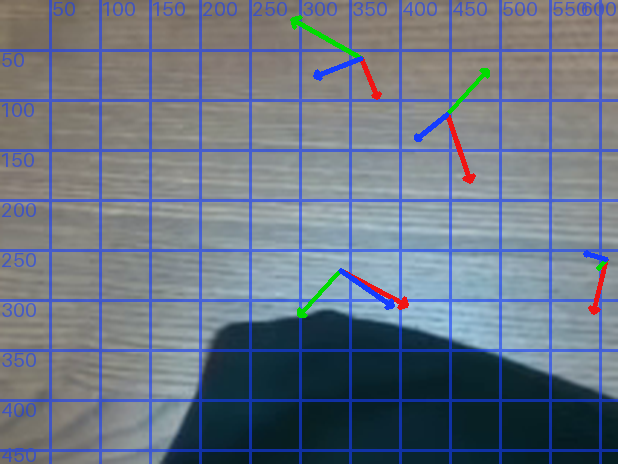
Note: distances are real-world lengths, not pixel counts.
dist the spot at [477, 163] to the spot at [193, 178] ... 147mm
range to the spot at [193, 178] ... 480mm
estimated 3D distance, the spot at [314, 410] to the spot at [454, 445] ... 66mm
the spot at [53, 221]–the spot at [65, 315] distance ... 48mm
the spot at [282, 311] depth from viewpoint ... 469mm
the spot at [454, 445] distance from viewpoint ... 453mm
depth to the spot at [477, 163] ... 502mm
